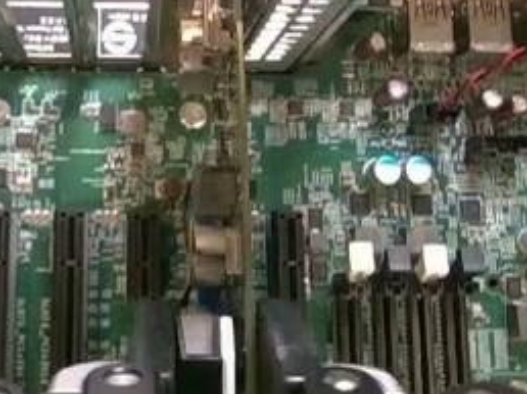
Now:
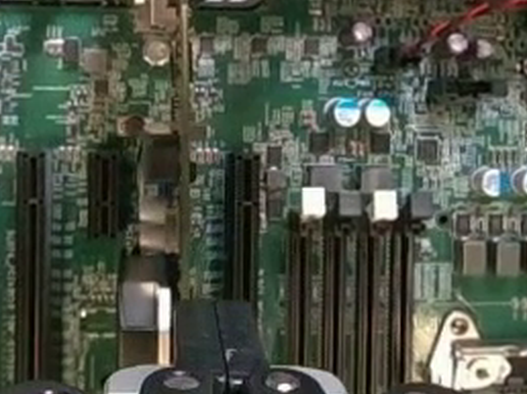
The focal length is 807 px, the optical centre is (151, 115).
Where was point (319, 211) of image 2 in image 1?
[368, 268]
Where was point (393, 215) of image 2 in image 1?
[444, 271]
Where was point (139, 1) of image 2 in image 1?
[186, 39]
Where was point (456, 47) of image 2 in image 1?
[492, 103]
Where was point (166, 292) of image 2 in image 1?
[227, 320]
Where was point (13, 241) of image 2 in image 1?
[47, 310]
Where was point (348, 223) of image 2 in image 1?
[398, 281]
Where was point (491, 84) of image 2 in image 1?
out of view
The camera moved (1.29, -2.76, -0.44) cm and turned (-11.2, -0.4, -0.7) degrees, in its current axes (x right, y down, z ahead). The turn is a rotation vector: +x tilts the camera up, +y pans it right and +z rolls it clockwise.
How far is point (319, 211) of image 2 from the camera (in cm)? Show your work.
In image 1: (368, 268)
Lens distortion: small
With the camera's turn undone = (368, 268) rotated by (11.2, 0.4, 0.7) degrees = (369, 111)
Shift in y = 111 - 211 = -100 px
Pixels from centre = 111 - 115 = -4 px
Depth = (focal length * move down - pixels from centre * move ahead) / shift = (807 * (-2.76) - (-4) * (-0.44)) / (-100) = (-2227.32 - 1.76) / (-100) = -2229.08 / (-100) = 22.3 cm
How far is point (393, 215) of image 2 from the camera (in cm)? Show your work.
In image 1: (444, 271)
Lens distortion: small
With the camera's turn undone = (444, 271) rotated by (11.2, 0.4, 0.7) degrees = (444, 115)
Shift in y = 115 - 215 = -100 px
Pixels from centre = 115 - 115 = 0 px
Depth = (focal length * move down - pixels from centre * move ahead) / shift = (807 * (-2.76) - 0 * (-0.44)) / (-100) = (-2227.32 - 0) / (-100) = -2227.32 / (-100) = 22.3 cm
